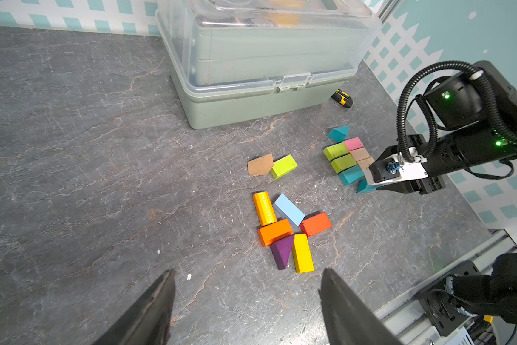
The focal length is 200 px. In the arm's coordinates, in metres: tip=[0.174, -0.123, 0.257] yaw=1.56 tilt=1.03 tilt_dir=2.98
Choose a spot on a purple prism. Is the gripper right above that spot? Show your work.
Purple prism: pixel (281, 248)
Where the gripper would land: (208, 294)
Gap right in the image ≈ 0.114 m
Gap up in the image ≈ 0.062 m
Image right, in the arm's axes = (cos(yaw), sin(yaw)) = (cos(1.56), sin(1.56)) = (0.011, 1.000)
Image up, in the arm's axes = (-sin(yaw), cos(yaw)) = (-1.000, 0.011)
Move = gap right * image right + gap up * image up = 0.114 * (0.011, 1.000) + 0.062 * (-1.000, 0.011) = (-0.061, 0.115) m
Goal = tip + move = (0.174, -0.123) + (-0.061, 0.115) = (0.113, -0.008) m
Length of the move = sqrt((-0.061)^2 + 0.115^2) = 0.130 m
Lined up (within 0.02 m)? 0.130 >= 0.02, so no
